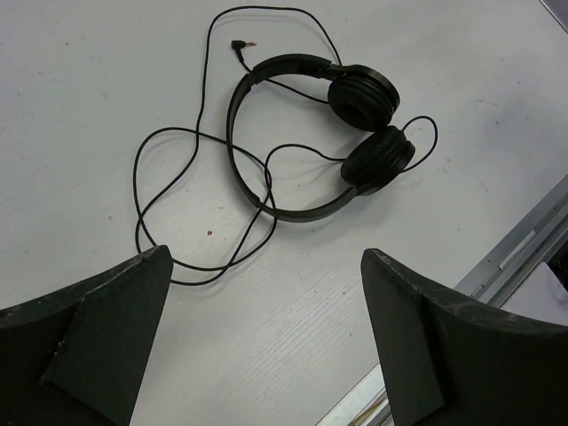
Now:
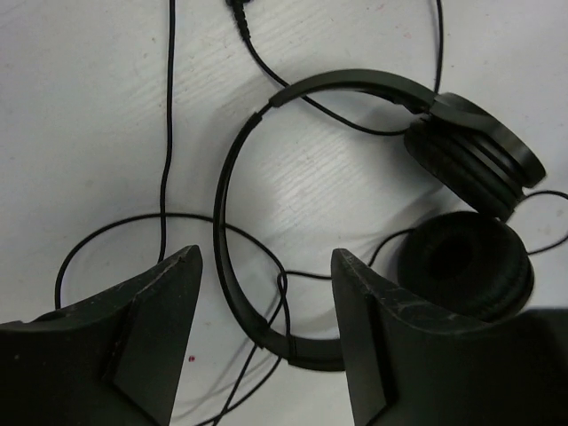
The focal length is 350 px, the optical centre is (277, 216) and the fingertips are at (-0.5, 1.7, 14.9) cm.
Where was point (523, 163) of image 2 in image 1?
[388, 88]
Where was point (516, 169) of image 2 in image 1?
[386, 91]
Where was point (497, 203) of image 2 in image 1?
[381, 109]
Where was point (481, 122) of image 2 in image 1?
[361, 68]
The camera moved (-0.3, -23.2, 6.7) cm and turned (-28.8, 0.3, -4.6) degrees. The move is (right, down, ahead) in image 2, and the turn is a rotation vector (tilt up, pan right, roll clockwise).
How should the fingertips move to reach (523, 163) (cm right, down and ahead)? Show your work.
Match in image 1: (388, 88)
Lens distortion: small
Corrected for the turn = (388, 88) rotated by (28.8, -0.3, 4.6) degrees = (455, -168)
Parallax in y = -168 - 163 = -331 px
Pixels from centre = -168 - 216 = -384 px
Depth = (focal length * move down - pixels from centre * move ahead) / parallax = (350 * (-23.2) - (-384) * 6.7) / (-331) = (-8120 - (-2572.8)) / (-331) = -5547.2 / (-331) = 16.8 cm
Right of the camera ≈ 12.0 cm
Down from the camera ≈ -2.6 cm
Offset = (right, down, depth) - fingertips = (12.0, -2.6, 16.8) - (-0.5, 1.7, 14.9) = (12.5, -4.3, 1.9) cm
Would the fingertips close on that exact spot? no
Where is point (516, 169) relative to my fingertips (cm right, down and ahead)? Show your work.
Match in image 1: (386, 91)
Lens distortion: small
Corrected for the turn = (386, 91) rotated by (28.8, -0.3, 4.6) degrees = (450, -162)
Parallax in y = -162 - 169 = -331 px
Pixels from centre = -162 - 216 = -378 px
Depth = (focal length * move down - pixels from centre * move ahead) / parallax = (350 * (-23.2) - (-378) * 6.7) / (-331) = (-8120 - (-2532.6)) / (-331) = -5587.4 / (-331) = 16.9 cm
Right of the camera ≈ 11.7 cm
Down from the camera ≈ -2.3 cm
Offset = (right, down, depth) - fingertips = (11.7, -2.3, 16.9) - (-0.5, 1.7, 14.9) = (12.2, -4.0, 2.0) cm
Would the fingertips close on that exact spot? no
